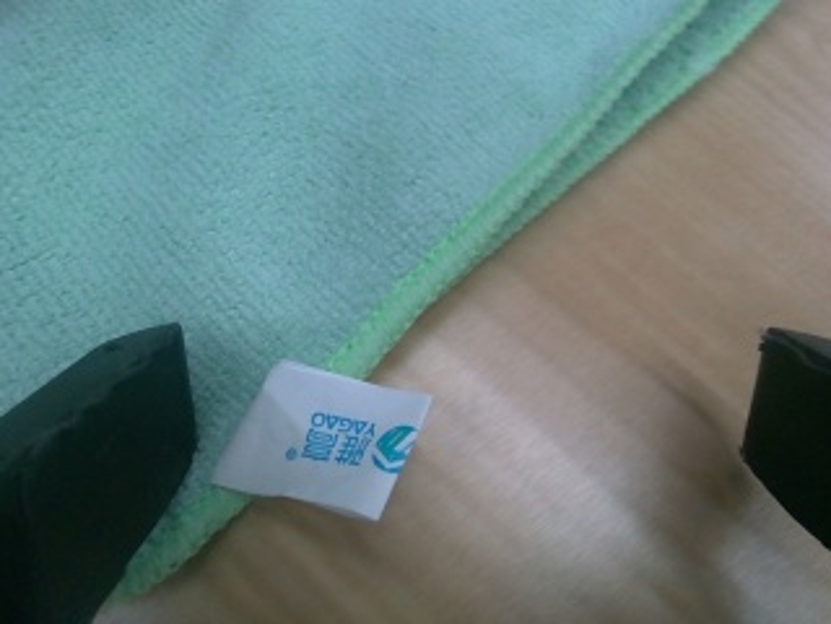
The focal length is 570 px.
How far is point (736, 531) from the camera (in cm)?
9.4
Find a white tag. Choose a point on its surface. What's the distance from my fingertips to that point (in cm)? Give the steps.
Where the fingertips would meet: at (461, 344), depth ~ 11.2 cm
White tag: at (320, 448), depth ~ 9.6 cm
Ahead = object depth - fingertip depth = 9.6 - 11.2 = -1.6 cm
Right of the fingertips ~ -2.5 cm
Down from the fingertips ~ 1.7 cm
Straight-line distance = sqrt(ahead**2 + right**2 + down**2) = sqrt((-1.6)**2 + (-2.5)**2 + 1.7**2) = 3.4 cm
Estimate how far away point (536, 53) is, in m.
0.127
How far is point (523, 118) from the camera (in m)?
0.121
